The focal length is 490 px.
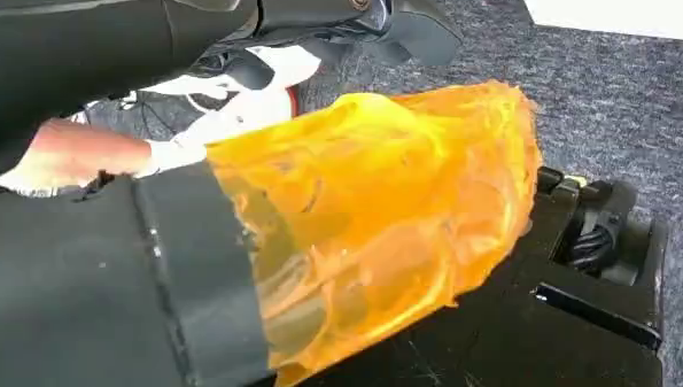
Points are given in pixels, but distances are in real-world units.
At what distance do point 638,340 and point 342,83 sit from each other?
0.605 meters

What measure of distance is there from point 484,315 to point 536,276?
0.029m

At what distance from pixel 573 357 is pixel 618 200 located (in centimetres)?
10.0

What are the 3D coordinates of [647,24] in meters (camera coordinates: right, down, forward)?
(0.311, -0.171, 0.493)

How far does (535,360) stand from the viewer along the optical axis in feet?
0.452

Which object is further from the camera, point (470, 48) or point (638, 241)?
point (470, 48)

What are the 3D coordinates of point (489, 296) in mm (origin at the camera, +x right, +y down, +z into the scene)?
(47, 33, 159)

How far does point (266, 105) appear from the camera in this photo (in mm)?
713

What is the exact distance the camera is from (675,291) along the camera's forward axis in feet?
1.656

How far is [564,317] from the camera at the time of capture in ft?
0.499

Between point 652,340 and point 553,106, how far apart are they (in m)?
0.467

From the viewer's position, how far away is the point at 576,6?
503mm

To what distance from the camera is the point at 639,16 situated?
0.485 metres

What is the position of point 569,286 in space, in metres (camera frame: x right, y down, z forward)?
(0.076, 0.031, 0.165)

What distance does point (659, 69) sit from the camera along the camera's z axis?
20.23 inches

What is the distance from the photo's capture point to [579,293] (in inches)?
6.40

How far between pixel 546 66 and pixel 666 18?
126mm

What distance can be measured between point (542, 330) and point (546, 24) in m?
0.519

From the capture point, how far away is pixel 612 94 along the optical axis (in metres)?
0.536

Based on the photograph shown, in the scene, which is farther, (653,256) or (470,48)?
(470,48)
